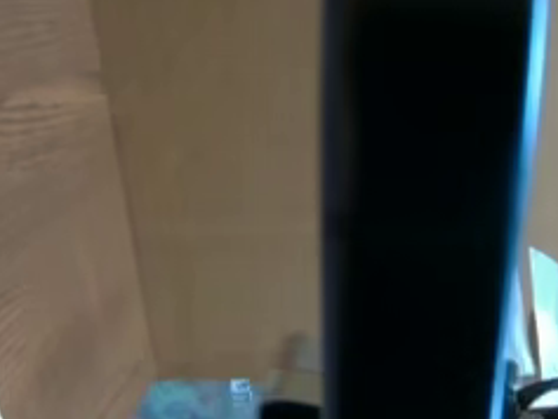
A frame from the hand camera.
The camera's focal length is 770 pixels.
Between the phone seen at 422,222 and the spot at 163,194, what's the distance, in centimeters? approximately 98.4 centimeters
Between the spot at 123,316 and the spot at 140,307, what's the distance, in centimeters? approximately 5.8 centimeters
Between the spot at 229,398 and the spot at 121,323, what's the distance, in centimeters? approximately 22.3 centimeters
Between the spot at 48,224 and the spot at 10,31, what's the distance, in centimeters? approximately 18.6 centimeters
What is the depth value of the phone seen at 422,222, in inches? approximately 1.8 inches
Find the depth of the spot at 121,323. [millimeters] approximately 976 millimeters
